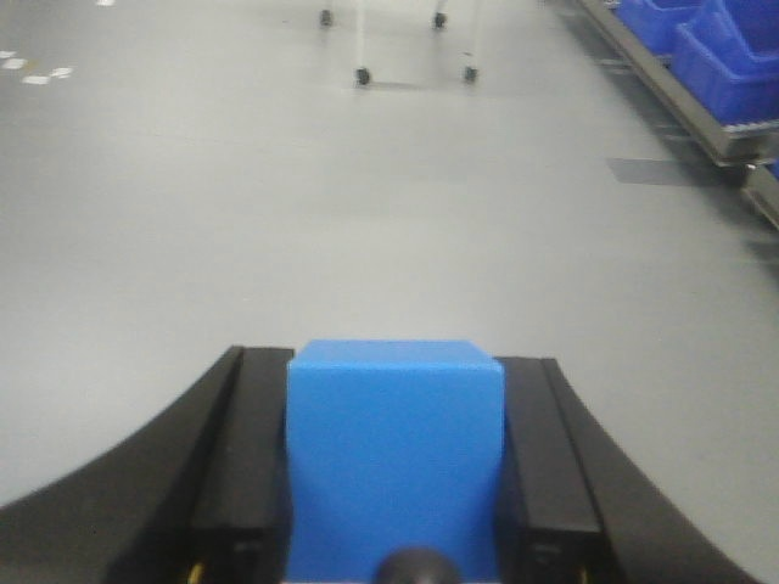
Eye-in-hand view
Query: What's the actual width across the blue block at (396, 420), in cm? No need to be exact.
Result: 4 cm
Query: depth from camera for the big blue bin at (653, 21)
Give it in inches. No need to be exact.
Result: 82 in
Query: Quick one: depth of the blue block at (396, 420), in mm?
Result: 100 mm
